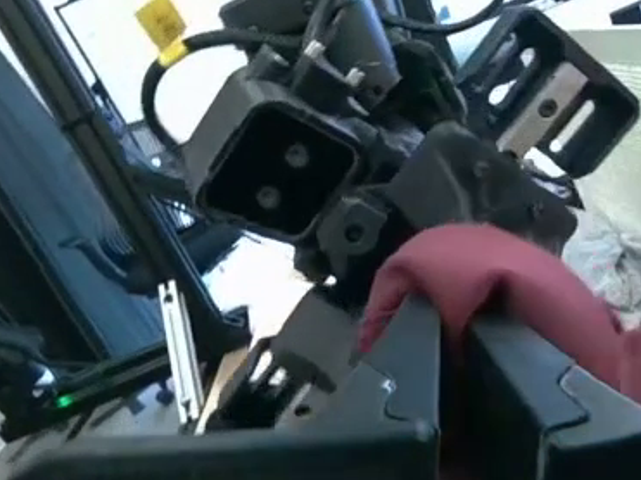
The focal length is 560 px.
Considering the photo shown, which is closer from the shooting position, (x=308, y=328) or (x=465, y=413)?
(x=465, y=413)

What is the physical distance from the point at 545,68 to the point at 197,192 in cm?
11.6

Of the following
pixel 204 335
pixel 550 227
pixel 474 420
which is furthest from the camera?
pixel 204 335

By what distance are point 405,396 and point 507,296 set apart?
36mm

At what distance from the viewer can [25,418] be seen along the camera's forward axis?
74.0 centimetres

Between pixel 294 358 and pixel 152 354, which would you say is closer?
pixel 294 358

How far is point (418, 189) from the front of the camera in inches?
6.29

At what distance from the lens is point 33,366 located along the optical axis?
2.420 ft

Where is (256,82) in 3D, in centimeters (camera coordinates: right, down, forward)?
(-2.0, -5.1, 18.3)

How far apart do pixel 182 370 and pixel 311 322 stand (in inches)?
18.62

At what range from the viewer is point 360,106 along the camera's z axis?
0.232 meters

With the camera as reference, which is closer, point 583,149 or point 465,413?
point 465,413

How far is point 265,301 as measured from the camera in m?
0.630

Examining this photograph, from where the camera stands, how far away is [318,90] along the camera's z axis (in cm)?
21.6

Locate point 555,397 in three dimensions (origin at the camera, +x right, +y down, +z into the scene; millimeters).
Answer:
(28, 19, 63)

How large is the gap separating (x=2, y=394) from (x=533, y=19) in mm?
755

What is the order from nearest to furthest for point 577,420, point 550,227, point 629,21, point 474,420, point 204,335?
point 577,420
point 474,420
point 550,227
point 629,21
point 204,335

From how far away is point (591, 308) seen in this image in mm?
98

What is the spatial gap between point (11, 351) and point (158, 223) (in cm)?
25.5

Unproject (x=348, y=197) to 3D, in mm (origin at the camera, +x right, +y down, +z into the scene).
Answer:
(10, -14, 187)

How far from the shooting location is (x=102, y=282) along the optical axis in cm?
246.4

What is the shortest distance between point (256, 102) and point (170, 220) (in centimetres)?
49.4

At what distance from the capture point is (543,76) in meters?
0.167
